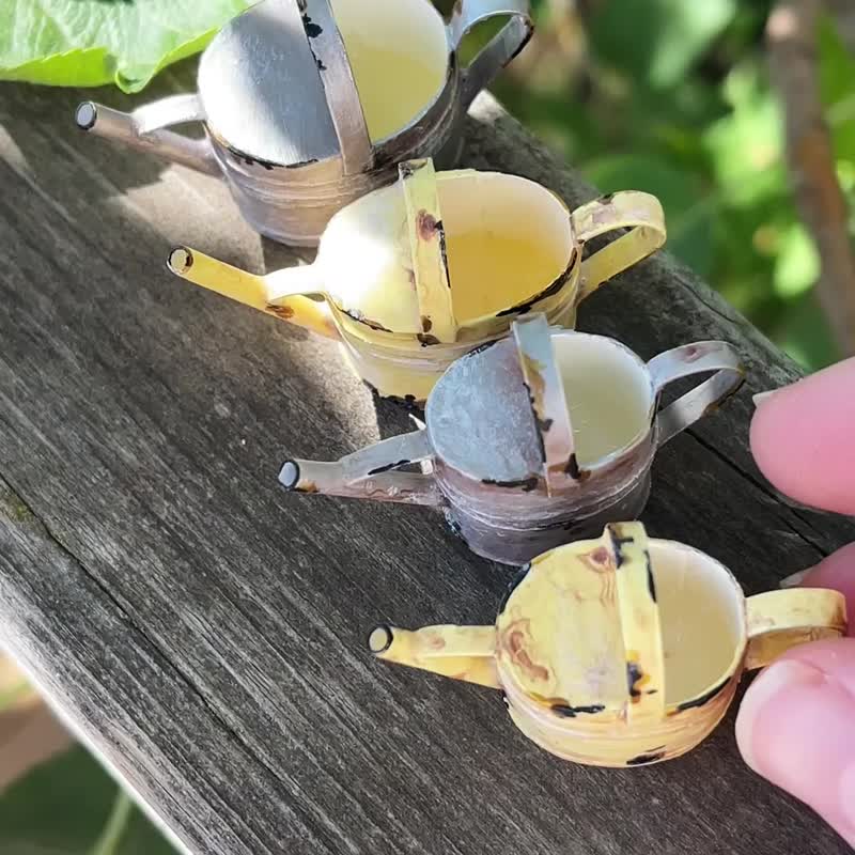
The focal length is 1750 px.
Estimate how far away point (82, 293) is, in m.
0.185
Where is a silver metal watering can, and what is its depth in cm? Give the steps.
Pixel: (535, 438)
Edges: (289, 490), (741, 377)
Size in the image = √((741 − 289)² + (490 − 377)²) = 466 px
Physical size ≈ 4.1 cm
Depth = focal length × physical size / size in the image = 1750 × 4.1 / 466 = 15.4 cm
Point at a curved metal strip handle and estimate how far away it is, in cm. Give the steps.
Pixel: (638, 621)
Edges: (627, 523), (651, 717)
Size in the image = √((651 − 627)² + (717 − 523)²) = 195 px
Physical size ≈ 1.6 cm
Depth = focal length × physical size / size in the image = 1750 × 1.6 / 195 = 14.4 cm
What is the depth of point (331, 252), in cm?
16.7
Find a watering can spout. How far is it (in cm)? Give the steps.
Pixel: (257, 289)
Edges: (169, 257), (331, 319)
Size in the image = √((331 − 169)² + (319 − 257)²) = 173 px
Physical size ≈ 1.7 cm
Depth = focal length × physical size / size in the image = 1750 × 1.7 / 173 = 17.2 cm
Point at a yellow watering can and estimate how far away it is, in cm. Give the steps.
Pixel: (442, 267)
Edges: (173, 271), (661, 229)
Size in the image = √((661 − 173)² + (271 − 229)²) = 490 px
Physical size ≈ 4.6 cm
Depth = focal length × physical size / size in the image = 1750 × 4.6 / 490 = 16.4 cm
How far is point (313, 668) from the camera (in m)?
0.161
